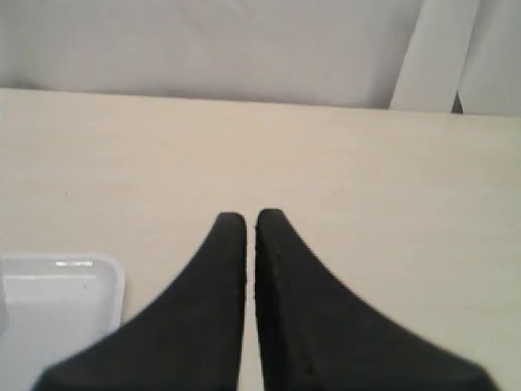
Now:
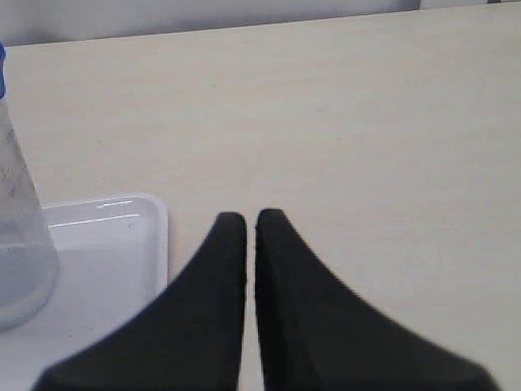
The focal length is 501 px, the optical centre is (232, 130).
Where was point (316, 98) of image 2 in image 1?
[284, 181]
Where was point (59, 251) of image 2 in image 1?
[9, 305]
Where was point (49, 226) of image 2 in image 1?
[4, 279]
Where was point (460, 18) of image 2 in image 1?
[425, 123]
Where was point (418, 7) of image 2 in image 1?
[389, 107]
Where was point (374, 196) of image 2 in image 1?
hidden
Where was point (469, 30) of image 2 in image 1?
[432, 135]
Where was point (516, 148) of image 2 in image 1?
[464, 257]
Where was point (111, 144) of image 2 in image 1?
[79, 200]
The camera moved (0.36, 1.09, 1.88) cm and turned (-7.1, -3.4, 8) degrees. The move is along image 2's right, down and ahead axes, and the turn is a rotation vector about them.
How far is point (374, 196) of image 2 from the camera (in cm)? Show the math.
In image 1: hidden, so can't triangulate
Depth by eye ≈ 40.9 cm
